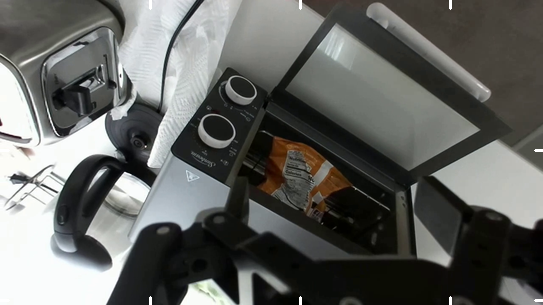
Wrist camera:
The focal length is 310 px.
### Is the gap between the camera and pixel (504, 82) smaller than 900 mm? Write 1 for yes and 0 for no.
0

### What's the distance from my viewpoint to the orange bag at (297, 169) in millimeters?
419 mm

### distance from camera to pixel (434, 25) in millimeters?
1124 mm

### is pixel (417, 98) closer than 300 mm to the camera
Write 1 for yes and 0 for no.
0

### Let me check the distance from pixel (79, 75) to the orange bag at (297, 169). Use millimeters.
318 mm

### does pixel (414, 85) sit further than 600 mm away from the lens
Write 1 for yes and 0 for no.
0

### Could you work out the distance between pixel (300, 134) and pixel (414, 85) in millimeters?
167 mm

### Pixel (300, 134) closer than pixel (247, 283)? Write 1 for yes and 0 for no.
0

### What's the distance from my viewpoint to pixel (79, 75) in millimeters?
418 mm

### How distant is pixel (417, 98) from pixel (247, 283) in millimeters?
380 mm

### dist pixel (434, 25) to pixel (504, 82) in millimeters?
371 mm

